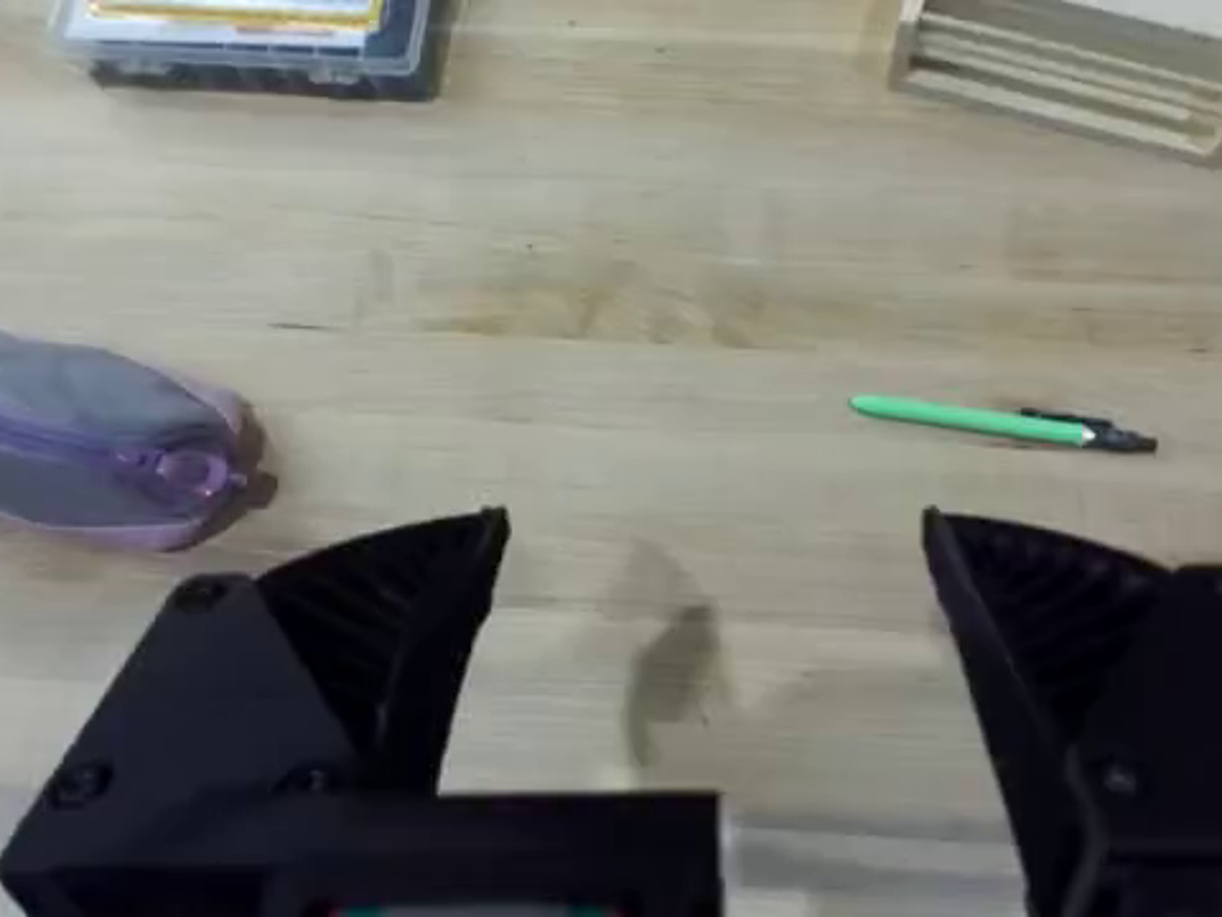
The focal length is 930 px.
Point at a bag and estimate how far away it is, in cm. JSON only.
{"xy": [52, 434], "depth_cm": 37.7}
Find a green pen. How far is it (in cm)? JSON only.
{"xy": [1032, 424], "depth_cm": 44.7}
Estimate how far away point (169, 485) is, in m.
0.399
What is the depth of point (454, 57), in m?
0.523
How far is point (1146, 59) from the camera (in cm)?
47.6
